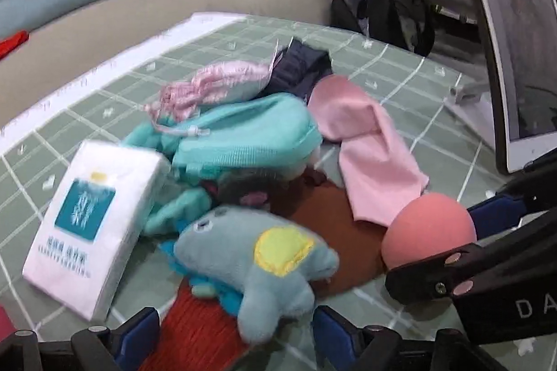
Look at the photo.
Suppose the blue plush toy at pixel (257, 256) and the pink ball at pixel (430, 231) swapped spots. In the image, which side of the pink ball at pixel (430, 231) would the blue plush toy at pixel (257, 256) then be on: left or right? -> Right
A crop window is centered on the pink ball at pixel (430, 231). To re-center it on the blue plush toy at pixel (257, 256), which way should it slide, left or right? -> Left
